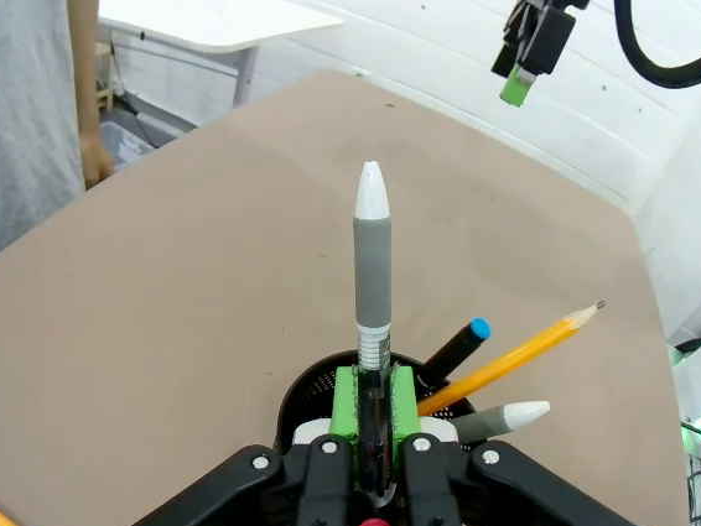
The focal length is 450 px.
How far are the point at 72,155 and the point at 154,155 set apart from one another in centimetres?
10.1

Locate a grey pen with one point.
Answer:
(373,261)

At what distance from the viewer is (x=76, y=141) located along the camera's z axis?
410 millimetres

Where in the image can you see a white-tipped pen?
[500, 420]

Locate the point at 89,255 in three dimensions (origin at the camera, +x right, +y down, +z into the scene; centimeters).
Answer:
(-19.3, -0.6, 29.4)

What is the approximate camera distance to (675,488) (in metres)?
0.275

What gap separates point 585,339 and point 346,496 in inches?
14.76

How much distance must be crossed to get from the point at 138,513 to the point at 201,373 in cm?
9.5

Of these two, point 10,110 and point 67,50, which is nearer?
point 10,110

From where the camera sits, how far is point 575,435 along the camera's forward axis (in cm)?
29.7

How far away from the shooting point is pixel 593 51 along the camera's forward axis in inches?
48.27

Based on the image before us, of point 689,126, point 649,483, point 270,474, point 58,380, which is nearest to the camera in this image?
point 270,474

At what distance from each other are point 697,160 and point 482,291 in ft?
4.742

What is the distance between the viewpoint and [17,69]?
0.929 feet

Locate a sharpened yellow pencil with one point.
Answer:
(510,358)

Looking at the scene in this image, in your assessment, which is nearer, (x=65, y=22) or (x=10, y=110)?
(x=10, y=110)

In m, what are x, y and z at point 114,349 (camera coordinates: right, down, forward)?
(-0.146, 0.053, 0.248)

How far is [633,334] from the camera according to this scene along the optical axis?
41.5 cm

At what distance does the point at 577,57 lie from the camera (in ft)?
4.139

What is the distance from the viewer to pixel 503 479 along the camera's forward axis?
8.8cm
